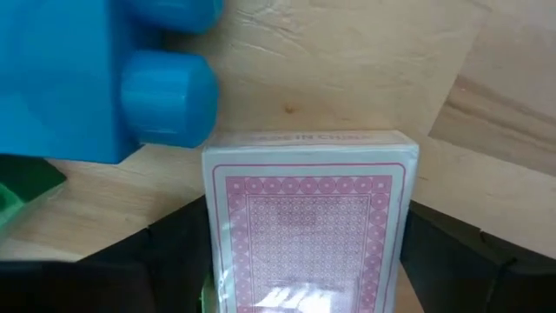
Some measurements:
you're the gripper. is the green brick at (21, 196) less than 20 centimetres from your fingertips?
(a) No
(b) Yes
(b) Yes
I need to point straight at the large blue brick at (95, 78). How much left/right, how much up/down?
(a) 5 centimetres to the left, 5 centimetres down
(b) 5 centimetres to the left, 5 centimetres up
(c) 5 centimetres to the right, 5 centimetres up
(d) 5 centimetres to the right, 5 centimetres down
(b) 5 centimetres to the left, 5 centimetres up
